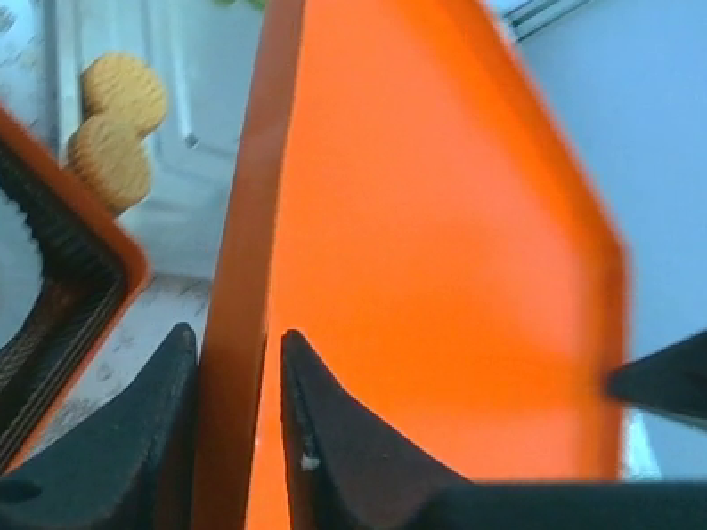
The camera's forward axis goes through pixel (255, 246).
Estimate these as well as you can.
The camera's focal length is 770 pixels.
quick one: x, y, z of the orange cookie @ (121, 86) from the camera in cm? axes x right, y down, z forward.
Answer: (-7.2, -8.6, 41.1)
